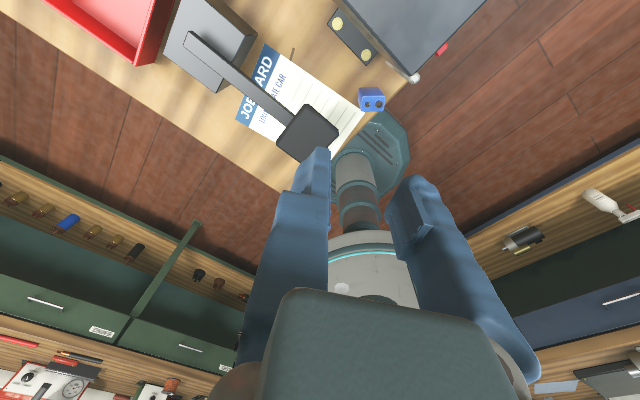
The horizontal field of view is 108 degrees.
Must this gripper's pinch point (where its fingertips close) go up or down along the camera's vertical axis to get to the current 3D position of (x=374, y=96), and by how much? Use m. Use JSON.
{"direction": "up", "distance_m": 0.097}

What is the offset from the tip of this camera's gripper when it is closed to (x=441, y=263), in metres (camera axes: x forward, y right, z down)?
(-0.052, 0.048, 0.045)

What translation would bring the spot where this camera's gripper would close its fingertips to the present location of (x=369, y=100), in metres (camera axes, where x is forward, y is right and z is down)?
(0.113, 0.052, -0.094)

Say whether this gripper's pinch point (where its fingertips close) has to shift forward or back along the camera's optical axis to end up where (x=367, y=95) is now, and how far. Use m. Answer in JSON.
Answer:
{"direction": "forward", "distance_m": 0.111}

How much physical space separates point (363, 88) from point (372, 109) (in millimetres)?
40

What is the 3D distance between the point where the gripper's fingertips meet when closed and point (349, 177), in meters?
0.722

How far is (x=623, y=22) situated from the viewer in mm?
869

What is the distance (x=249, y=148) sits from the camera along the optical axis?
13.92 inches

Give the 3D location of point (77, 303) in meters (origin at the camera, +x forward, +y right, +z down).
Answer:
(0.976, -1.017, 0.434)

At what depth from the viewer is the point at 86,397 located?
1.203 meters

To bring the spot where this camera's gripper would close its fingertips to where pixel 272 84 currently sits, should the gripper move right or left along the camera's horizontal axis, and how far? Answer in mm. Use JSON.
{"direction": "left", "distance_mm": 64}

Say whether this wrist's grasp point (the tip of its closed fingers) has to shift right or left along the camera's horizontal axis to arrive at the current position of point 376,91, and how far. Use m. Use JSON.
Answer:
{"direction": "right", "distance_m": 0.063}

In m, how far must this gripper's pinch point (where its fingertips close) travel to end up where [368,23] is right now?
0.112

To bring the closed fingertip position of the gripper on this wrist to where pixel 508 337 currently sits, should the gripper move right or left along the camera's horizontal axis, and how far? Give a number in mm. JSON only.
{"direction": "right", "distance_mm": 55}

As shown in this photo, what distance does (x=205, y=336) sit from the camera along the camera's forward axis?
173.5 cm

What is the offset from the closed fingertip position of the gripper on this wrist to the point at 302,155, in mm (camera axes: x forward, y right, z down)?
(122, -24, -34)

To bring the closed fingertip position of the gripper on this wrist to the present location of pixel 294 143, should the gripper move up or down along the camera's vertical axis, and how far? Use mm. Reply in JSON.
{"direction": "up", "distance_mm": 46}

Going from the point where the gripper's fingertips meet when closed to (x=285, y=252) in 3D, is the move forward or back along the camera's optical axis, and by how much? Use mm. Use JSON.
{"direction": "back", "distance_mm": 80}

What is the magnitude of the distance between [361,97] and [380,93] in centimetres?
2.3
